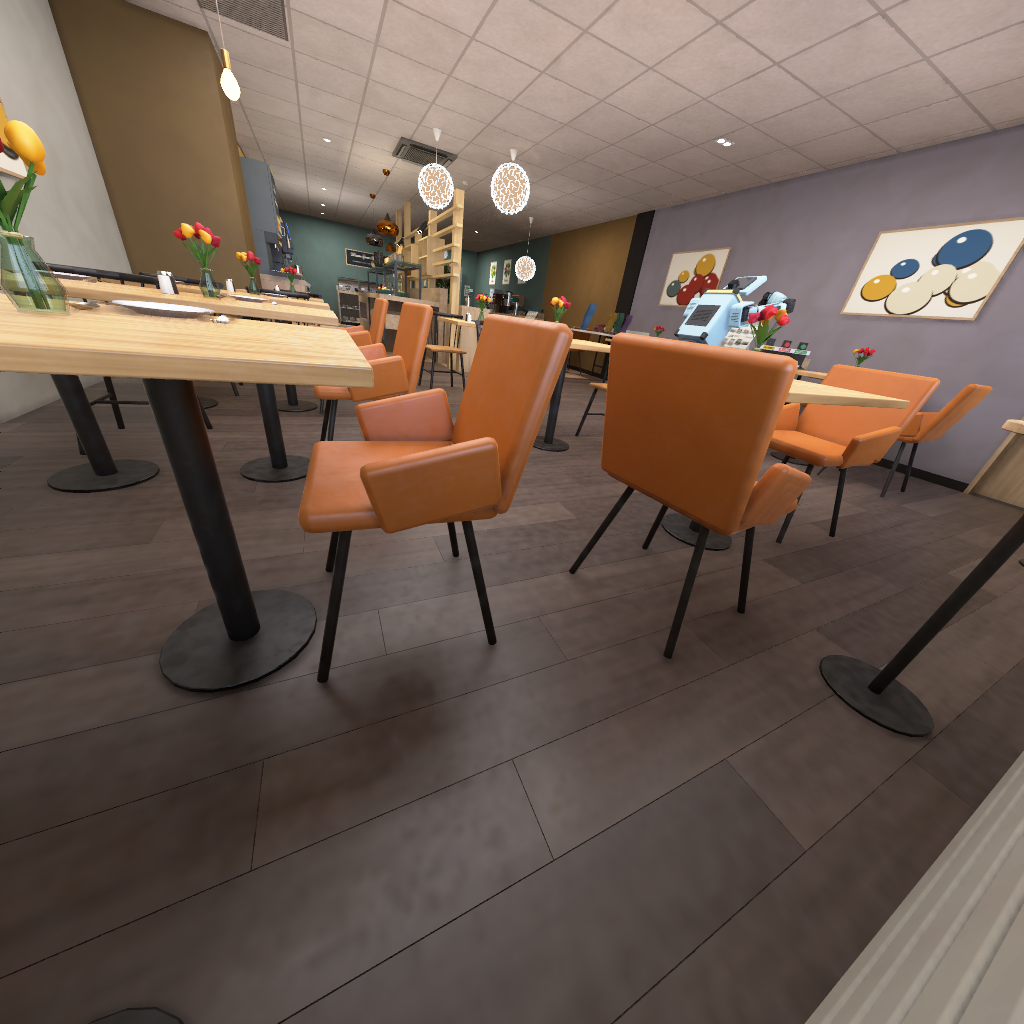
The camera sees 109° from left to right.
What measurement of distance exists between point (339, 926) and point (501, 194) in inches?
235.03

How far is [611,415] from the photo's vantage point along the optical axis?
1.072 metres

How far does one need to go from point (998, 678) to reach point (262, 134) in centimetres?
850.0

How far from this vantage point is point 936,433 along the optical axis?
2589 millimetres

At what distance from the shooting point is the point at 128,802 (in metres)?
0.641

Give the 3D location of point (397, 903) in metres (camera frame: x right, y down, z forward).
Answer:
(-0.182, 0.623, 0.575)

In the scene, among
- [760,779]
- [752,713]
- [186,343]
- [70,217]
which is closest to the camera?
[186,343]

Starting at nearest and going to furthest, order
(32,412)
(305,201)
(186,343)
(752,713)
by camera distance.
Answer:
(186,343) < (752,713) < (32,412) < (305,201)

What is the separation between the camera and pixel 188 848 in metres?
0.600

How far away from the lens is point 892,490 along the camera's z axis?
2939mm

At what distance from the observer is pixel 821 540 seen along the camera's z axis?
1.945m

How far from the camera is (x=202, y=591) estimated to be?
3.569 feet

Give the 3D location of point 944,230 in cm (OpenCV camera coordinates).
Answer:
(370.8, -241.4, 310.2)

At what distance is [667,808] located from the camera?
740mm

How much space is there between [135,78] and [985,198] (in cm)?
698.7

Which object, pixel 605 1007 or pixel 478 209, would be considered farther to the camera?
pixel 478 209

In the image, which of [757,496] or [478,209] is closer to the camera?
[757,496]

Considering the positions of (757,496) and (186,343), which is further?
(757,496)

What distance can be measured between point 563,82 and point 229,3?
2.530 metres

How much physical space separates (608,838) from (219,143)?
5576mm

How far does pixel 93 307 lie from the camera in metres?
0.665

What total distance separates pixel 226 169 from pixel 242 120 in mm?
2267

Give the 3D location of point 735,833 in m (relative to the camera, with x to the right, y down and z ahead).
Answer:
(0.443, 0.637, 0.717)
